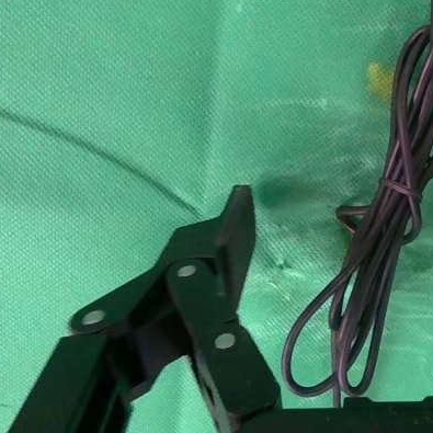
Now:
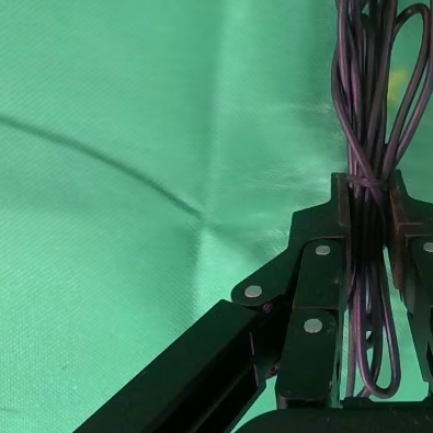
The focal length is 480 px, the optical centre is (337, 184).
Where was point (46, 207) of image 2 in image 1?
[40, 201]
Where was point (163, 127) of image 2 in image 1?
[159, 121]
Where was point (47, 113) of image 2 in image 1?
[41, 105]
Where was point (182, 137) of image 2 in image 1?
[178, 131]
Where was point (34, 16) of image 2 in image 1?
[28, 7]
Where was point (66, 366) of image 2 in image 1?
hidden
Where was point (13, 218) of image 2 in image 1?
[6, 211]
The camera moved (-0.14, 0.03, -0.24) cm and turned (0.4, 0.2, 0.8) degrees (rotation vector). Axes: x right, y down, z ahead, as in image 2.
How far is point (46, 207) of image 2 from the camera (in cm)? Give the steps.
Same point in image 1: (40, 201)
Lens distortion: small
Without the rotation = (40, 201) rotated by (-0.4, -0.2, -0.8) degrees = (38, 209)
Disparity in x = 38 - 46 = -8 px, too small to triangulate
Estimated depth ≈ 16.4 cm
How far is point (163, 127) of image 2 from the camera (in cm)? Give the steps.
Same point in image 1: (159, 121)
Lens distortion: small
Without the rotation = (159, 121) rotated by (-0.4, -0.2, -0.8) degrees = (156, 127)
Disparity in x = 156 - 163 = -7 px, too small to triangulate
Estimated depth ≈ 16.5 cm
